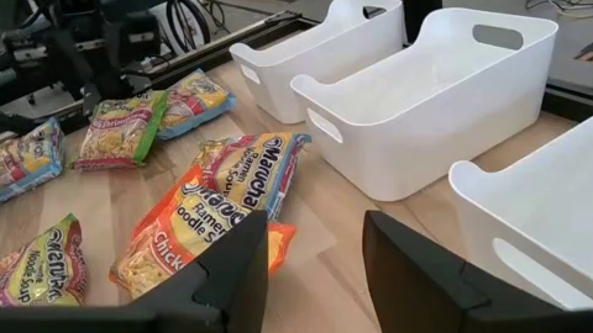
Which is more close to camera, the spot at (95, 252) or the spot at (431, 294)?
spot at (431, 294)
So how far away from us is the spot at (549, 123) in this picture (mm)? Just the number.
356
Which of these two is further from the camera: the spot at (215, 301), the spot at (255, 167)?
spot at (255, 167)
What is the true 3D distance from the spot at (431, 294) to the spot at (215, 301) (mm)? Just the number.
35
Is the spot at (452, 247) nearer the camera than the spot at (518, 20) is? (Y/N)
Y
